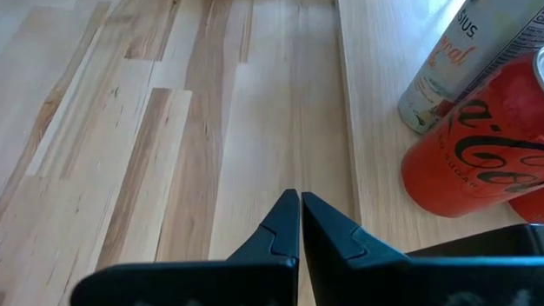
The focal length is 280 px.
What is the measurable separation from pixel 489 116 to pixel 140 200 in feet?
0.866

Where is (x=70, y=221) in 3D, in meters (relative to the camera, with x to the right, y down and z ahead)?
(-0.172, 0.058, 0.243)

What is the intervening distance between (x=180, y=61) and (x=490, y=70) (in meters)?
0.301

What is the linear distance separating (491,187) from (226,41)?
314 millimetres

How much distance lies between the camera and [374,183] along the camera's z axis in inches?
8.95

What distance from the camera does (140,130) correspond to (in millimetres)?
288

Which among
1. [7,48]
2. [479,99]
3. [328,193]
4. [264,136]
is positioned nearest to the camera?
[479,99]

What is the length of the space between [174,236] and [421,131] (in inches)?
9.30

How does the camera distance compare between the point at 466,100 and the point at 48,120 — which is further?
the point at 48,120

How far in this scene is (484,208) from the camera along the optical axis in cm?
18.5

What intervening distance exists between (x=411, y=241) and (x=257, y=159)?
15.2 centimetres

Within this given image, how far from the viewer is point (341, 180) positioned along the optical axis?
276mm

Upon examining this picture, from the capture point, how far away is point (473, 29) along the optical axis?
0.179 metres

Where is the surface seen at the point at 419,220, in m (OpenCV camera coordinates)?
(0.114, 0.052, 0.215)

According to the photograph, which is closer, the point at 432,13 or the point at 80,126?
the point at 80,126

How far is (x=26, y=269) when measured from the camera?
22.4 centimetres

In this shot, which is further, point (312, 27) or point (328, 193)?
point (312, 27)

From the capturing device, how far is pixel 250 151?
0.286m

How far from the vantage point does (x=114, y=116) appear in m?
0.295

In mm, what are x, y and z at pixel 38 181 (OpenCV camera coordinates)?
(-211, 26, 258)

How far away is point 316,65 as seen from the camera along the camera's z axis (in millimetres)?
346

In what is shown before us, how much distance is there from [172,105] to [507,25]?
0.285 m

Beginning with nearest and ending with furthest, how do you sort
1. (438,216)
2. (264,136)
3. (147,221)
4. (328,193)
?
(438,216) → (147,221) → (328,193) → (264,136)
